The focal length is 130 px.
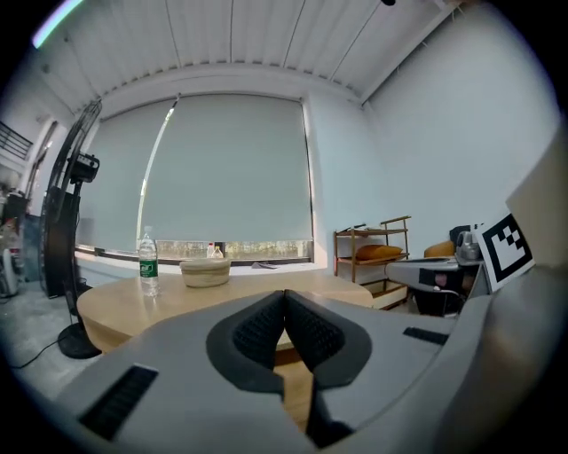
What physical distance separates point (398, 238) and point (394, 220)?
375 mm

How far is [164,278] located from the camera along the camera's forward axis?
0.54 m

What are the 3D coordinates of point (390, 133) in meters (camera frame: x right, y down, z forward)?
(1.639, -1.396, 1.554)

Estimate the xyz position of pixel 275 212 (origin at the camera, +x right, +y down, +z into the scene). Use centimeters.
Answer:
(-10.1, -11.1, 143.7)

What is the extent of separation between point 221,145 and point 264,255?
139.4 cm

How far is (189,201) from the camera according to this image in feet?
4.03

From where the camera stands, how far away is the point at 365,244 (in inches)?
53.63

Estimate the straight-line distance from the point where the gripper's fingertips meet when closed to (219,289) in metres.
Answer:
0.54

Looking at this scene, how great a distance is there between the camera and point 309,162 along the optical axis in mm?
1622

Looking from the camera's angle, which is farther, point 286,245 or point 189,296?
point 286,245

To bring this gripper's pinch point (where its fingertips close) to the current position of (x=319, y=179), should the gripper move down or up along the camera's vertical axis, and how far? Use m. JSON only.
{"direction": "up", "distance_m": 0.530}

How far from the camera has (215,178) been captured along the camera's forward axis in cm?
132.5

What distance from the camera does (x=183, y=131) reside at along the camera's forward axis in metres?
1.29

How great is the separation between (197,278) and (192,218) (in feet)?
3.14

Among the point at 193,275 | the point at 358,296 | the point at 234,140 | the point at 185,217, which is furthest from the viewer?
the point at 234,140

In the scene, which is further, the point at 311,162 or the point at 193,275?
the point at 311,162

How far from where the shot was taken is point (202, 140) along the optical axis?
134.0 centimetres

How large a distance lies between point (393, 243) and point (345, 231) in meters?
1.00

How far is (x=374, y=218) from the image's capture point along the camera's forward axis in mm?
1487

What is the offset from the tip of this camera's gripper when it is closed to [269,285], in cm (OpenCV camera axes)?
(-7.9, 23.4, 46.3)

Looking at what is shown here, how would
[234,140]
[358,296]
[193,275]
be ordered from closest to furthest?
1. [358,296]
2. [193,275]
3. [234,140]

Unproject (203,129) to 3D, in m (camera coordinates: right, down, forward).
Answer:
(-1.031, -1.179, 1.357)

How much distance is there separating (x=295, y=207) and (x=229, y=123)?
1401 millimetres

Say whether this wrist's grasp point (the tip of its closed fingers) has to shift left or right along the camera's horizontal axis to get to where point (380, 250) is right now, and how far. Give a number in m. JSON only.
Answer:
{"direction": "right", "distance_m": 0.895}

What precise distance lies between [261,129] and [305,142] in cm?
61.8

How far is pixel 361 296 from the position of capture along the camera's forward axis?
15.54 inches

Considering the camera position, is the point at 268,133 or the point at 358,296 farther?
the point at 268,133
